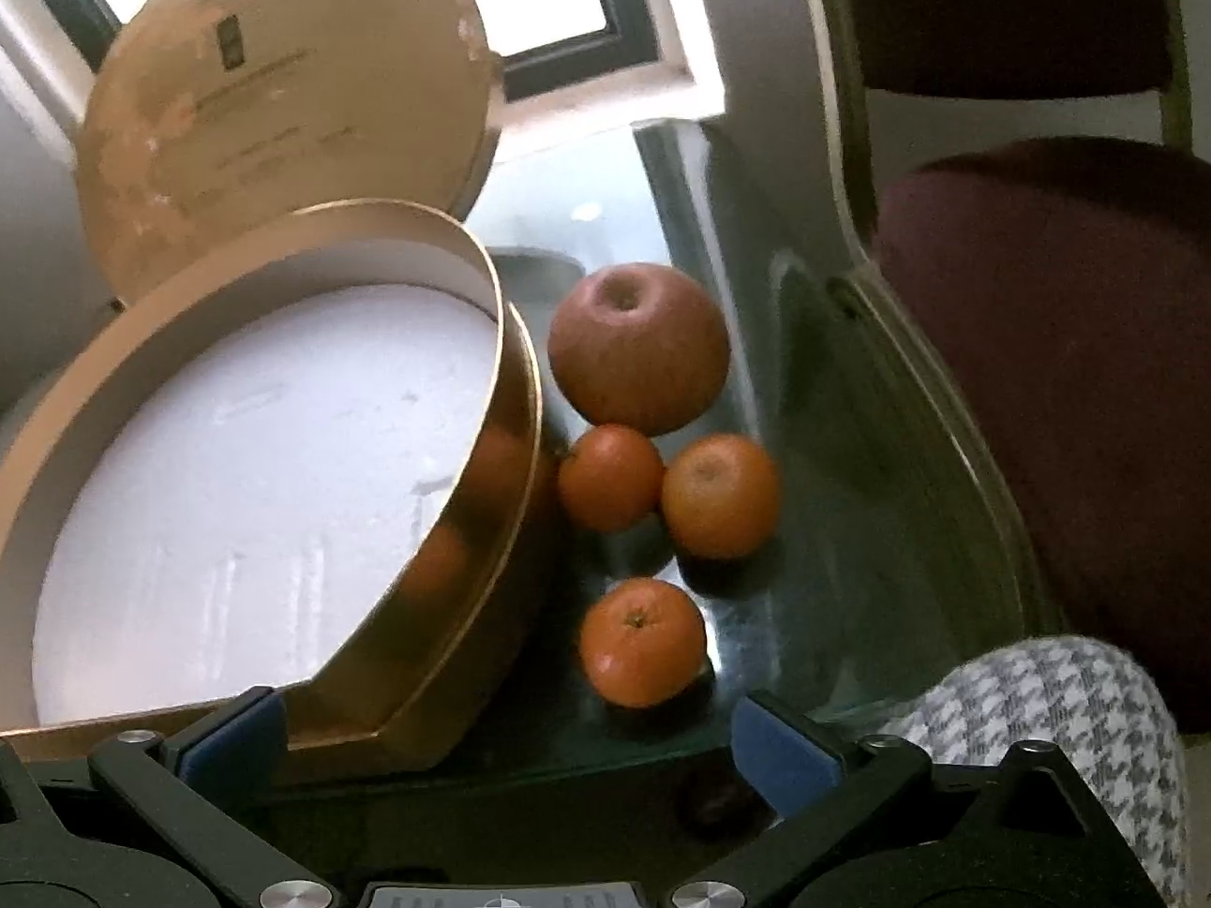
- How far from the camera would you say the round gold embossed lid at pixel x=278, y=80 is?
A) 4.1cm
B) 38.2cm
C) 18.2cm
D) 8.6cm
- B
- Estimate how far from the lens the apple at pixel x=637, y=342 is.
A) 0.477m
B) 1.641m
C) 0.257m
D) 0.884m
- C
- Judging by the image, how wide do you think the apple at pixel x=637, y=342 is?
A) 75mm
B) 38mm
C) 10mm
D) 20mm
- A
